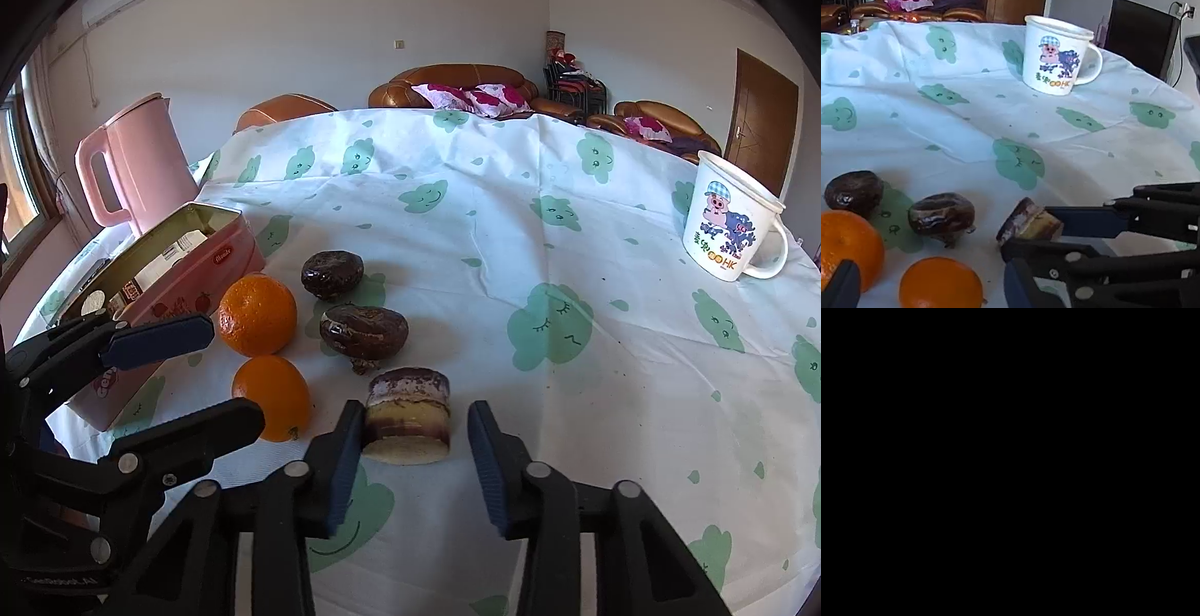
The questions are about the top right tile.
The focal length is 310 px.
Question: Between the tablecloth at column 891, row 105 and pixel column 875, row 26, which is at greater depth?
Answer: Pixel column 875, row 26.

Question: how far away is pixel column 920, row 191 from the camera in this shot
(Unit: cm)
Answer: 21.2 cm from the camera.

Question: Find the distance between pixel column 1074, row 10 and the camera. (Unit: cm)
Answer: Its depth is about 348.2 cm.

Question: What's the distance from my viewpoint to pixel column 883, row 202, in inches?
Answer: Maybe 7.7 in.

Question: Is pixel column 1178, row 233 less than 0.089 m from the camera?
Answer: no

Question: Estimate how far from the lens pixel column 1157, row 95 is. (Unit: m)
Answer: Looks like 0.419 m.

